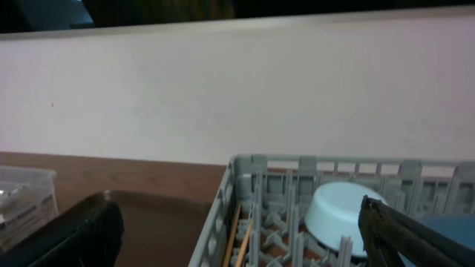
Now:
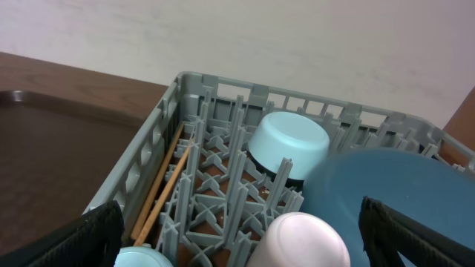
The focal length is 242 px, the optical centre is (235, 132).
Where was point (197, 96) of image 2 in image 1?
[249, 175]
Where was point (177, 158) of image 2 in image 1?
[239, 240]
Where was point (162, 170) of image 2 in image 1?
[228, 256]
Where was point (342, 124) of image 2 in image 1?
[403, 183]
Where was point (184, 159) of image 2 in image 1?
[246, 242]
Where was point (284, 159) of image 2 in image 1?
[343, 238]
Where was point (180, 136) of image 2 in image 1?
[239, 217]
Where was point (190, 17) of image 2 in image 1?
[234, 105]
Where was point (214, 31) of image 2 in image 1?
[256, 112]
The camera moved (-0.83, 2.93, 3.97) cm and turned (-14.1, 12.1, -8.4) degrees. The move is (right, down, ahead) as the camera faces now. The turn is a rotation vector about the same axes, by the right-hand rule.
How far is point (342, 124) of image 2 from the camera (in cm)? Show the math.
Same point in image 1: (403, 183)
Lens distortion: small
Without the rotation = (403, 183) rotated by (14.1, -12.1, 8.4) degrees = (329, 138)
Disparity in y = 138 − 124 = 14 px
Pixels from centre = 138 − 132 = 6 px
Depth = (focal length × move down − pixels from centre × move ahead) / disparity = (242 × 2.93 − 6 × 3.97) / 14 = (709.06 − 23.82) / 14 = 685.24 / 14 = 48.9 cm
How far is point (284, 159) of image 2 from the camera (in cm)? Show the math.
Same point in image 1: (343, 238)
Lens distortion: small
Without the rotation = (343, 238) rotated by (14.1, -12.1, 8.4) degrees = (271, 178)
Disparity in y = 178 − 159 = 19 px
Pixels from centre = 178 − 132 = 46 px
Depth = (focal length × move down − pixels from centre × move ahead) / disparity = (242 × 2.93 − 46 × 3.97) / 19 = (709.06 − 182.62) / 19 = 526.44 / 19 = 27.7 cm
